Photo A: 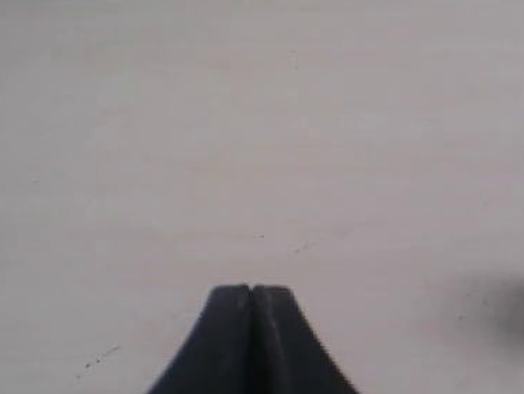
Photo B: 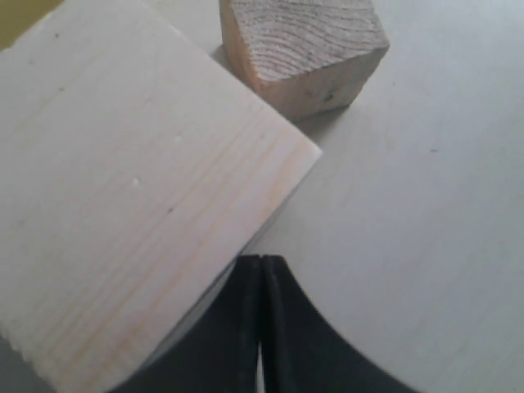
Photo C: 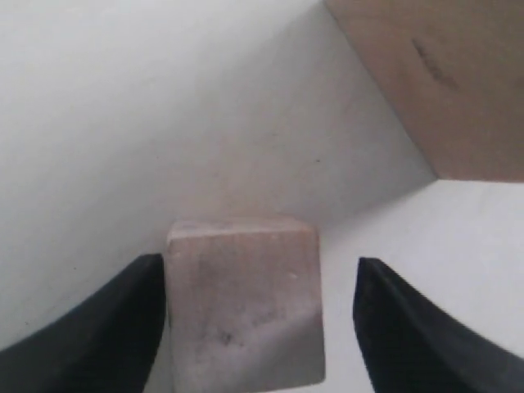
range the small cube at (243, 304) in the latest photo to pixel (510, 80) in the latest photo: 8.1 cm
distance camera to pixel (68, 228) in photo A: 40.7 cm
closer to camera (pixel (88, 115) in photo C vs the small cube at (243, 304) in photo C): the small cube at (243, 304) in photo C
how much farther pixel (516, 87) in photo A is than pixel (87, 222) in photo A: 9.1 cm
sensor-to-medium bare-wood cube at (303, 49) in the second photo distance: 13.8 cm
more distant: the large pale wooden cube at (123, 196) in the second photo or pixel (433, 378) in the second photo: pixel (433, 378) in the second photo
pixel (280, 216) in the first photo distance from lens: 40.7 cm
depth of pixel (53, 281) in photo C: 12.7 cm
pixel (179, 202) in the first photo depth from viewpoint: 42.1 cm
